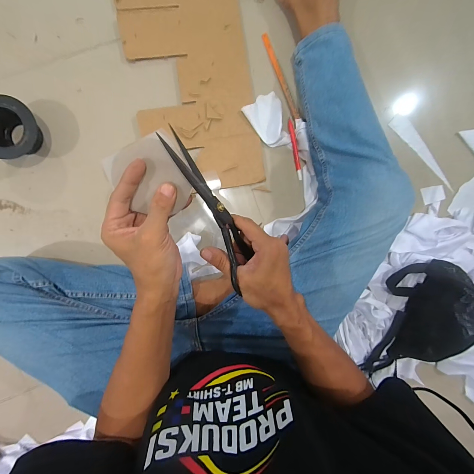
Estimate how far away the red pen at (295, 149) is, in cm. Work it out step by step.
Edge pixels: (289, 118), (301, 180)
Physical size across the view ≈ 13.8 cm
Size in the image = √((301 - 289)² + (180 - 118)²) = 63 px
Focal length ≈ 240 px
Depth = focal length · physical size / size in the image = 240 · 13.8 / 63 = 52.6 cm
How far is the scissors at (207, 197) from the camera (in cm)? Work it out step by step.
Edge pixels: (157, 132), (240, 296)
Physical size across the view ≈ 21.0 cm
Size in the image = √((240 - 157)² + (296 - 132)²) = 184 px
Depth = focal length · physical size / size in the image = 240 · 21.0 / 184 = 27.4 cm
